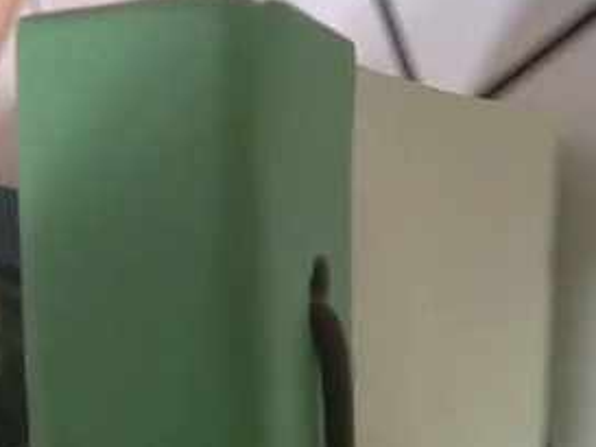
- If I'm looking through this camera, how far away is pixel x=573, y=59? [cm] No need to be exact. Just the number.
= 17
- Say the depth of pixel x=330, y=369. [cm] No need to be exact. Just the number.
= 7
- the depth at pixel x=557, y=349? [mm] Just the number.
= 169
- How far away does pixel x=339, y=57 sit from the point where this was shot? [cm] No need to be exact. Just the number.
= 8
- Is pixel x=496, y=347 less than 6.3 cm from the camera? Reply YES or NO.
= NO
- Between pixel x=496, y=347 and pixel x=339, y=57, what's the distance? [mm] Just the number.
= 72
